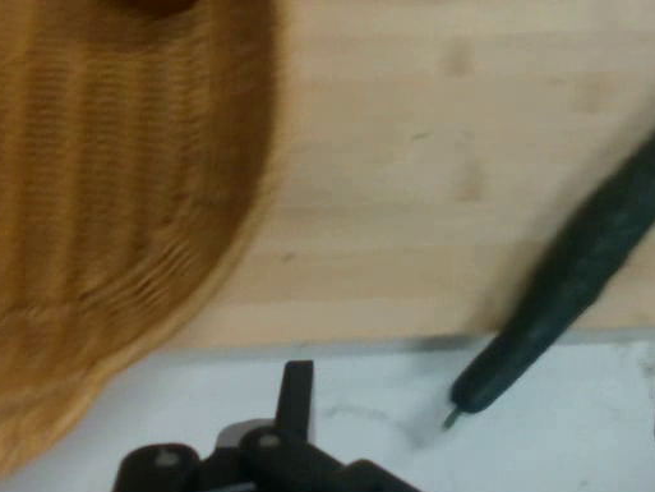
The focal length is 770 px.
### Work out how far the basket at (96, 258) is from the cucumber at (622, 234).
10.3 in.

### Range to pixel (584, 279)?
15.0 in.

### Judge whether the basket at (96, 258) lies more than 20 in away from the camera.
No.

### How much distance separates the camera from the board at (455, 130)?
16.5 in.

### does the camera sit more than 30 in from the cucumber at (622, 234)
No.

### distance from camera to pixel (116, 157)?
15.5 in.

### What's the straight distance from pixel (231, 124) over to pixel (58, 239)?
4.0 in.

